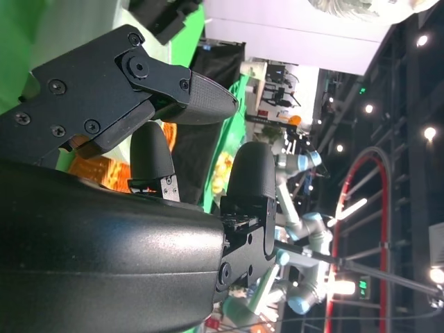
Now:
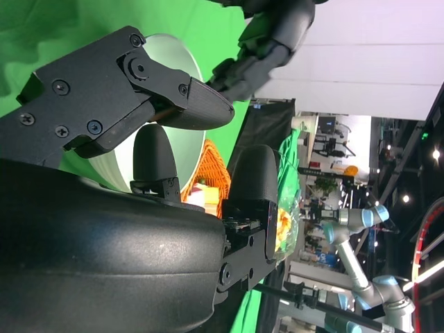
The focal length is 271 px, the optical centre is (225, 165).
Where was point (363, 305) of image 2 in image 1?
[293, 237]
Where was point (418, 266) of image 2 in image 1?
[342, 205]
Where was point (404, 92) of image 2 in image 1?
[349, 46]
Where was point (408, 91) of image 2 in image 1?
[353, 45]
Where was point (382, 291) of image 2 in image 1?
[309, 225]
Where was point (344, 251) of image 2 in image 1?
[280, 192]
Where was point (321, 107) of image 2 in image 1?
[272, 54]
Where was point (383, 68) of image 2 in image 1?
[333, 19]
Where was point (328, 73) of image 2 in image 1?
[281, 19]
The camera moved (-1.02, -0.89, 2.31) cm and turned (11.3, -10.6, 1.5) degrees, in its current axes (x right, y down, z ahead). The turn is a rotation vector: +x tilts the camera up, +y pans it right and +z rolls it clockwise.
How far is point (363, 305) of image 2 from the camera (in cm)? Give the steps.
Match in image 1: (293, 237)
Lens distortion: small
With the camera's turn undone = (293, 237) rotated by (-11.3, 10.6, -1.5) degrees = (361, 303)
Parallax in x = 361 - 363 = -2 px, too small to triangulate
Depth ≈ 142.0 cm
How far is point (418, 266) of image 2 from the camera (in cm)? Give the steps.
Match in image 1: (342, 205)
Lens distortion: small
With the camera's turn undone = (342, 205) rotated by (-11.3, 10.6, -1.5) degrees = (418, 266)
Parallax in x = 418 - 418 = 0 px, too small to triangulate
Depth ≈ 412.9 cm
